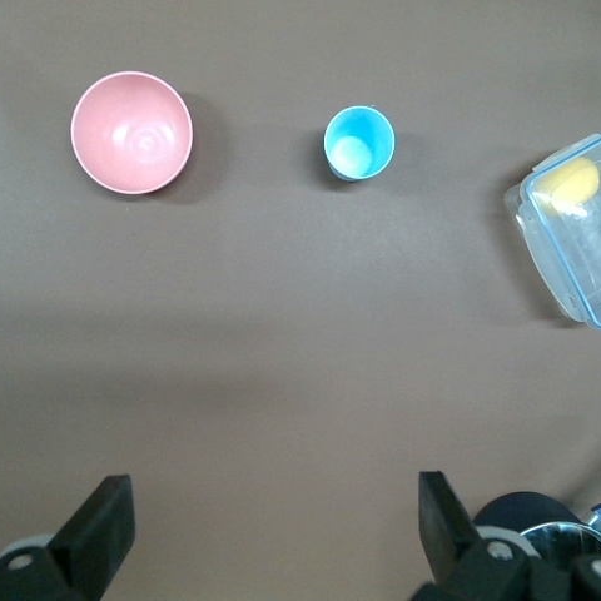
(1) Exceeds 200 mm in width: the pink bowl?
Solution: No
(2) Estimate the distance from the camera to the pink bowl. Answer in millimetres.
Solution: 582
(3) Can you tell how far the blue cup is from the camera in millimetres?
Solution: 592
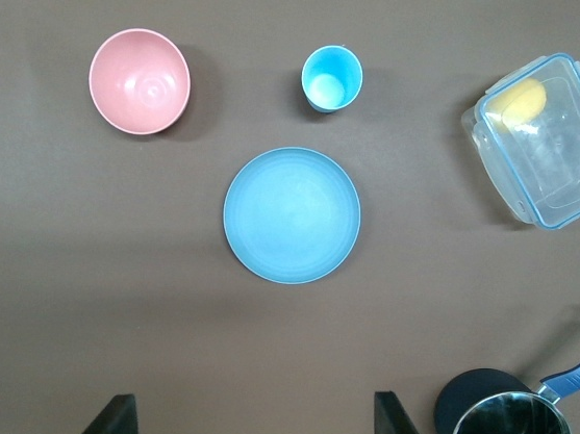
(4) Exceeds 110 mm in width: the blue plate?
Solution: Yes
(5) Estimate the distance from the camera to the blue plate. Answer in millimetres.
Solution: 606
